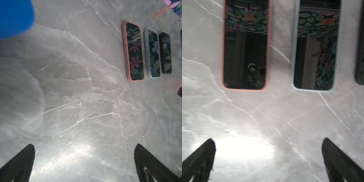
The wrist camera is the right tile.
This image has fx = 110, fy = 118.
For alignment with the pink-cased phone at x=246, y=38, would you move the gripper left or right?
Left, as far as I can tell.
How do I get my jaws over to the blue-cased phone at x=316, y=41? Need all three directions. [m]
Move 0.083m right, 0.057m up and 0.127m forward.
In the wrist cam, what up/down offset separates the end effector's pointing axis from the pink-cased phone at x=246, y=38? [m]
Shift 0.061m up to line up.
